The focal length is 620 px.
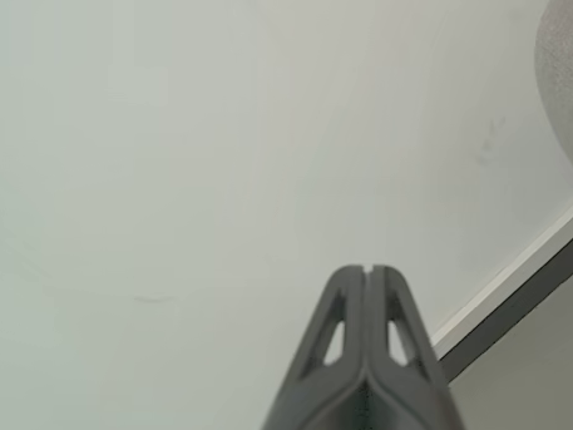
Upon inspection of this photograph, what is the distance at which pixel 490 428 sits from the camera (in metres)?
0.676

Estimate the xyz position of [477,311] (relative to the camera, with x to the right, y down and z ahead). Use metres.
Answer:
(0.225, 0.115, 0.704)

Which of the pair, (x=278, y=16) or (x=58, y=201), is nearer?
(x=278, y=16)

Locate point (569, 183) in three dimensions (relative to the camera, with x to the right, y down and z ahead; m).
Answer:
(0.308, -0.036, 0.637)

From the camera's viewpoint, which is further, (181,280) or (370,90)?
(181,280)

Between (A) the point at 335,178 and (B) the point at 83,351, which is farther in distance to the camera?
(B) the point at 83,351

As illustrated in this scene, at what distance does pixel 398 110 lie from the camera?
1.954 ft

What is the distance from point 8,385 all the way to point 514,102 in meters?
0.646

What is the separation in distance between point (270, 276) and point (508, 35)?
13.76 inches

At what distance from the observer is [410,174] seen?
628mm

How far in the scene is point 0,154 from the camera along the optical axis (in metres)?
0.611

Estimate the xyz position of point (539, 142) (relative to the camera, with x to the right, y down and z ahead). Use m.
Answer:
(0.262, -0.077, 0.614)

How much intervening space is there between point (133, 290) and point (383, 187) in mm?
290

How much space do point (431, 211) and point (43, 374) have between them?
48.1 centimetres

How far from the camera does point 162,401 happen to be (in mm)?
759

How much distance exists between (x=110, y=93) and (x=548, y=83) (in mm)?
382

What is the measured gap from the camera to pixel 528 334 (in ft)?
2.312

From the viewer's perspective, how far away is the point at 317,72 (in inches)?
22.73

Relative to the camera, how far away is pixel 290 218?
649mm

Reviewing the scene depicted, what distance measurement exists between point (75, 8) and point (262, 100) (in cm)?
17.3

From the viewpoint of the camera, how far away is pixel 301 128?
1.977ft
